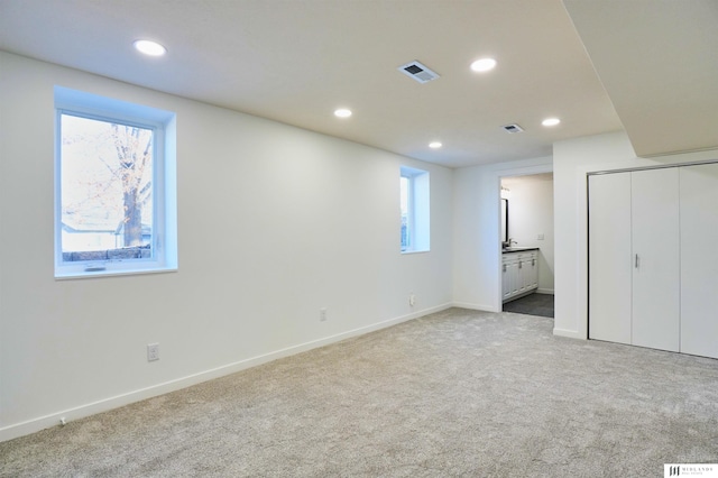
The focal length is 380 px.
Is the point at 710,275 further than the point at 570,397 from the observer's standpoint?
Yes

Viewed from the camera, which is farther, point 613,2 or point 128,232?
point 128,232

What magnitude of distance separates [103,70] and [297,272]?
2.30 metres

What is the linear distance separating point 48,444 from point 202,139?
2323 mm

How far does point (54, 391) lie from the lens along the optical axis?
2.44 m

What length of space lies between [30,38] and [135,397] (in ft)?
7.87

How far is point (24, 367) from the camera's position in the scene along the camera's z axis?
233 centimetres

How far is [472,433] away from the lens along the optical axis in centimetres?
228

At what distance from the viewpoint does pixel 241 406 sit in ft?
8.77

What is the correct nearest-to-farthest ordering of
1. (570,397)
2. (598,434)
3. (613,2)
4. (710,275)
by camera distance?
(613,2)
(598,434)
(570,397)
(710,275)

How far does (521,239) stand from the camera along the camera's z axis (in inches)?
325

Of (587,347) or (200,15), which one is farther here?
(587,347)

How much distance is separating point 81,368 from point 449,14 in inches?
124

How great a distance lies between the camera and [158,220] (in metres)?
3.11

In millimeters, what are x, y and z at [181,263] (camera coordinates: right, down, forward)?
(-1440, 195, 3041)

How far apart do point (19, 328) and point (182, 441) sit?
1.24m

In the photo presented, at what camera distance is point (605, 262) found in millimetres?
4246

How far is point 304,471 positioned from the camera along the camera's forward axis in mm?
1921

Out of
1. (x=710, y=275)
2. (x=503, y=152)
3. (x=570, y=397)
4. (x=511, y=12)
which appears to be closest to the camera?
(x=511, y=12)

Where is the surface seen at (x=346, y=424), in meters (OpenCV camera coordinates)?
(-0.08, 1.19, 2.40)

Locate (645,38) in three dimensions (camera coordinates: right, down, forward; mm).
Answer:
(1219, -852, 1598)

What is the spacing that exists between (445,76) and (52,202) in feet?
9.11

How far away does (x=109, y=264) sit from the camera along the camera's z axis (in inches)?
112
